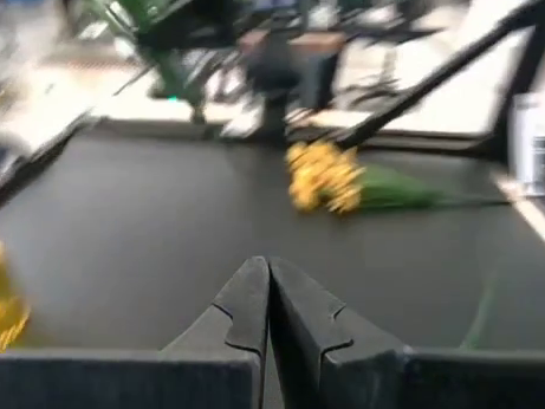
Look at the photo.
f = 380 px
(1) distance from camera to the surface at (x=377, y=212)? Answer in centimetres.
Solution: 51.8 centimetres
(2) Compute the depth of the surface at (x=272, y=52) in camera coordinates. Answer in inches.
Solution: 23.2 inches
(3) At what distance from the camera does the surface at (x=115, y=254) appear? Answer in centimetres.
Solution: 42.0 centimetres
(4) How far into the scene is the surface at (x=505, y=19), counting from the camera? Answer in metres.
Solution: 0.563 metres
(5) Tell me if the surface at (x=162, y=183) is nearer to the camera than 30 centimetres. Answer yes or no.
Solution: no
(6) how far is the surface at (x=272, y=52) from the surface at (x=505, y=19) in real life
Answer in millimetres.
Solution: 323 millimetres
